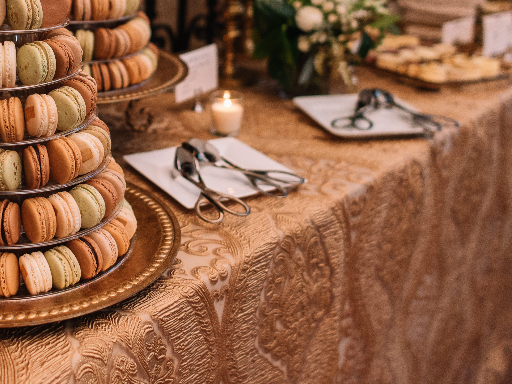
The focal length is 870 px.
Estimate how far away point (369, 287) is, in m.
1.263
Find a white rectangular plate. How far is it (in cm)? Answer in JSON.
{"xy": [209, 172], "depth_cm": 120.4}
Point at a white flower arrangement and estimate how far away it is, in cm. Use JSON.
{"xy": [312, 22], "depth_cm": 147.4}
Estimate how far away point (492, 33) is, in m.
1.910
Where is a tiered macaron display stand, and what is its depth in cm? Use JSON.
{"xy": [8, 200], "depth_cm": 85.2}
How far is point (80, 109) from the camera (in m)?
0.863
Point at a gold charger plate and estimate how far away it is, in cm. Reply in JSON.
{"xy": [16, 311], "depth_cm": 81.8}
